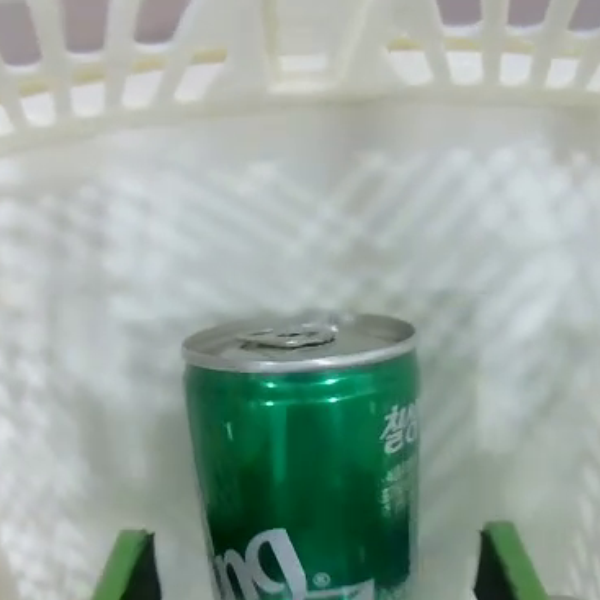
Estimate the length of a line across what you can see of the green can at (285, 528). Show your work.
True size ≈ 4.3 cm
Edges: (206, 528), (416, 528)
Size in pixels = 416 − 206 = 210 px
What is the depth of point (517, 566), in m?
0.114
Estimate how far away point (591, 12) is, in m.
0.072
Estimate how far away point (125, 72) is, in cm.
9.9
